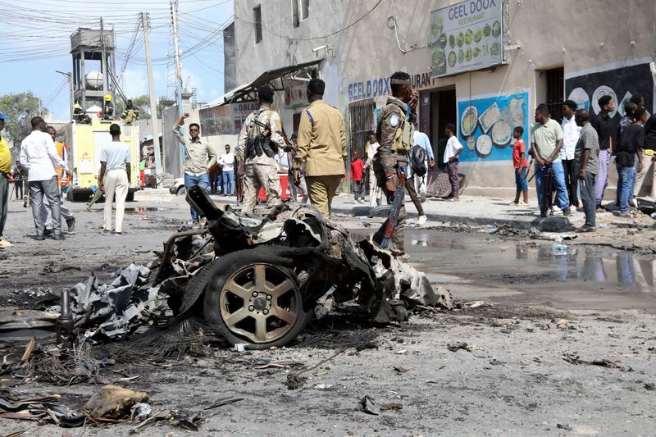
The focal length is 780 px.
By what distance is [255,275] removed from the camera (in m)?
4.82

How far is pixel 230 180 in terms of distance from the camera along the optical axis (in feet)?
98.4

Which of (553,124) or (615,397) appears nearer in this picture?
(615,397)

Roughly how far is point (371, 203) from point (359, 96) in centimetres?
974

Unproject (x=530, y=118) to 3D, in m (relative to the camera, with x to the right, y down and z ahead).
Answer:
(4.91, -2.43, 18.97)

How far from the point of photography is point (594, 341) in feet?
16.6

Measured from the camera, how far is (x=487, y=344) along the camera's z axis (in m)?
4.97

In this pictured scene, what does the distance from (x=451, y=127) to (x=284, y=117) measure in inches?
515

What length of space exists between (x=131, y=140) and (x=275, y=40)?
7826 millimetres

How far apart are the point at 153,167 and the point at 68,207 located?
27.6 metres

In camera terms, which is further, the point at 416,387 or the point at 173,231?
the point at 173,231

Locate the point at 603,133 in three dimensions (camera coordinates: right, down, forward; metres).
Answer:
(4.96, -1.53, 14.05)

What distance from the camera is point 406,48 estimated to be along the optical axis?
24156mm

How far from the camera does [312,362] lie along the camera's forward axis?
457 cm

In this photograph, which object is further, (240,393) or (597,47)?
(597,47)

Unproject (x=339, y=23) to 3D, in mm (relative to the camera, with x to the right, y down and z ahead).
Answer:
(396, -6979, 27922)

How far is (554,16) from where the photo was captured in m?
18.1

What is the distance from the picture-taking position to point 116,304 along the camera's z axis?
5.26 m

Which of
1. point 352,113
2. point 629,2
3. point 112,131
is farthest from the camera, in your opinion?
point 352,113

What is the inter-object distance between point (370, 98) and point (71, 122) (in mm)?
11292

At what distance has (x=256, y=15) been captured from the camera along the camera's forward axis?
34.9m

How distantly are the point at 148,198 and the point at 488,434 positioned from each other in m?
27.1

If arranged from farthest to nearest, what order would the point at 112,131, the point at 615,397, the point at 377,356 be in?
1. the point at 112,131
2. the point at 377,356
3. the point at 615,397
